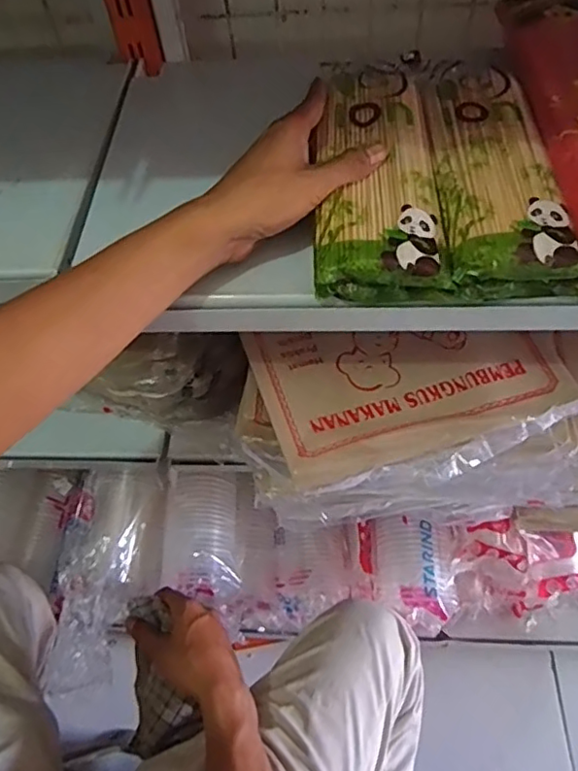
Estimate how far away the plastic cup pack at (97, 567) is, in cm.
73.1
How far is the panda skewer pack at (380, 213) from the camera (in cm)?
42.9
